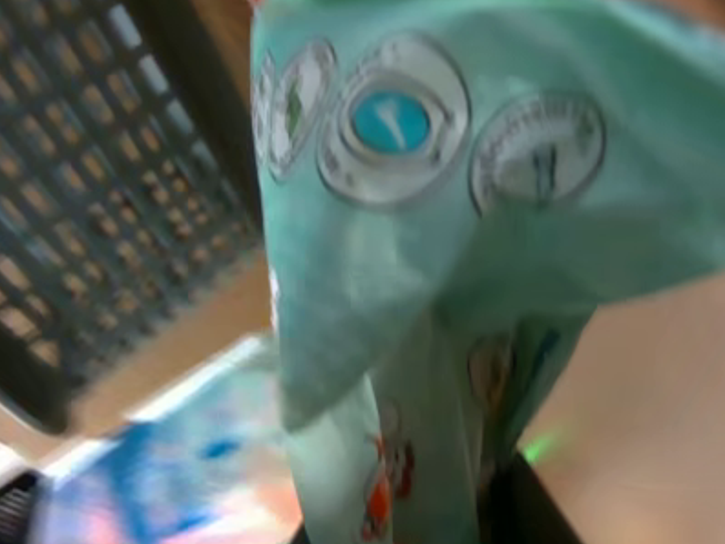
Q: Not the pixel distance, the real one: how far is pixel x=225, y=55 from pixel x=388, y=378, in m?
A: Roughly 0.415 m
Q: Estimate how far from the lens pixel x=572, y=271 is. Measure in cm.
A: Roughly 7.2 cm
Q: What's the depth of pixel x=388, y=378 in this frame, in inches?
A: Roughly 2.8 in
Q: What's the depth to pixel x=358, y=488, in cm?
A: Roughly 7.2 cm
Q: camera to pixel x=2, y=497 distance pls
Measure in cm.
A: Roughly 38.1 cm
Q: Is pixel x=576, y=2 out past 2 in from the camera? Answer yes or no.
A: Yes
